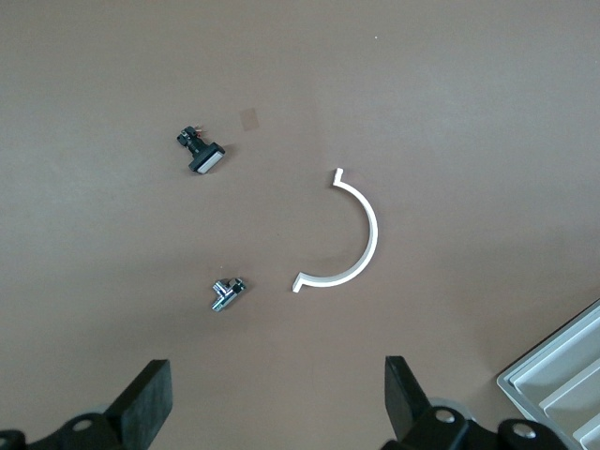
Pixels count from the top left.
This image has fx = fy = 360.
lens-to-surface at (40, 229) distance (centimeters): 54.4
real distance the surface at (393, 118) to the surface at (89, 105) (centimeters): 44.0
depth at the surface at (393, 118) (centimeters): 52.9
